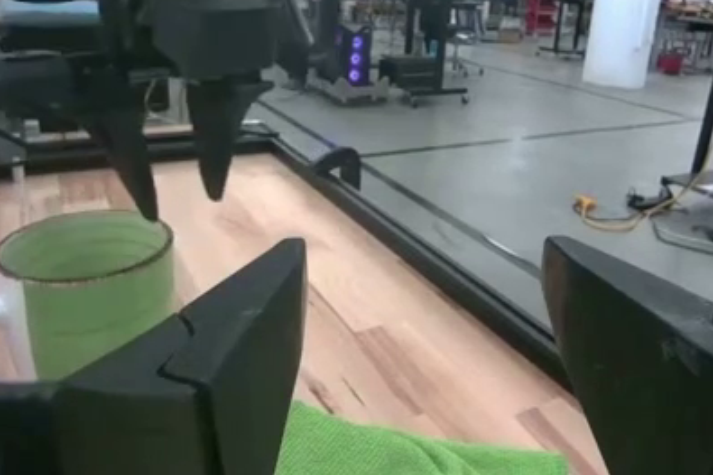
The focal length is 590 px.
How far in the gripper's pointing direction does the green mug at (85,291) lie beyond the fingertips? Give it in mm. Approx. 140 mm
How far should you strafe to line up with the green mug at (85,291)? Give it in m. 0.144 m left
